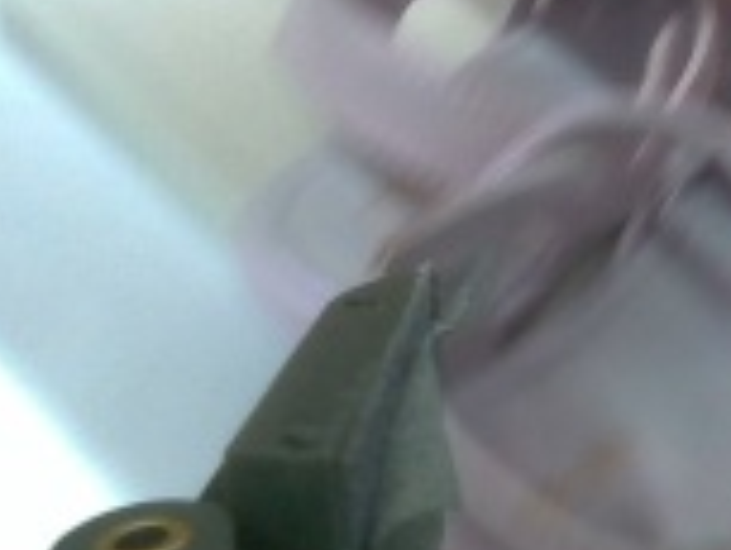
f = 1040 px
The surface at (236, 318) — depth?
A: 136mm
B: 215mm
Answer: B: 215mm
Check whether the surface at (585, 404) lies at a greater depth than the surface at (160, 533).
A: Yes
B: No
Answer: A: Yes
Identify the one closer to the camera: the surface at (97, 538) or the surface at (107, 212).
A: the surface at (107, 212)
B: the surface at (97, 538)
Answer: B: the surface at (97, 538)
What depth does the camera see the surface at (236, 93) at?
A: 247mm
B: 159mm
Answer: A: 247mm
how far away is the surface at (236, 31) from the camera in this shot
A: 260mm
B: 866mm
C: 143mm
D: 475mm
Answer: A: 260mm
